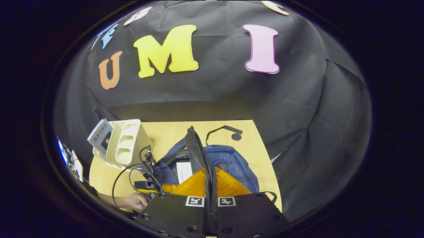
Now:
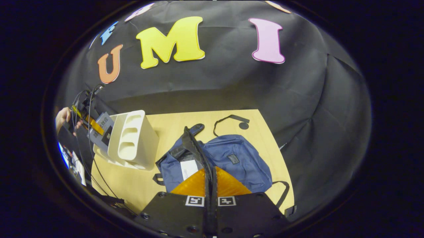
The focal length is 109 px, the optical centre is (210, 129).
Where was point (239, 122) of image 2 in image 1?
[232, 133]
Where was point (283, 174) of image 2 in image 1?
[271, 185]
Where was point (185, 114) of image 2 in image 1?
[180, 123]
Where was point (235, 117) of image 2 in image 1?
[228, 128]
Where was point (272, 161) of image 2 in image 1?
[261, 172]
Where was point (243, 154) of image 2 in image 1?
[233, 164]
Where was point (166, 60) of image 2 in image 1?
[162, 71]
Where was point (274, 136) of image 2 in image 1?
[266, 147]
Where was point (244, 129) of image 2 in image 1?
[237, 140]
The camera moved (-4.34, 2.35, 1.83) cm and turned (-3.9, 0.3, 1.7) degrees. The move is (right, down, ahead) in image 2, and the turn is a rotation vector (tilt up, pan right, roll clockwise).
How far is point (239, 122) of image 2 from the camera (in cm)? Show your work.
Match in image 1: (232, 133)
Lens distortion: small
With the camera's turn undone = (232, 133) rotated by (3.9, -0.3, -1.7) degrees = (231, 125)
Disparity in x = 231 - 239 = -8 px, too small to triangulate
Depth by eye: about 62.1 cm
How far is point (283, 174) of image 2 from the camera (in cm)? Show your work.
Match in image 1: (271, 185)
Lens distortion: too large to triangulate
Depth by eye: about 35.8 cm
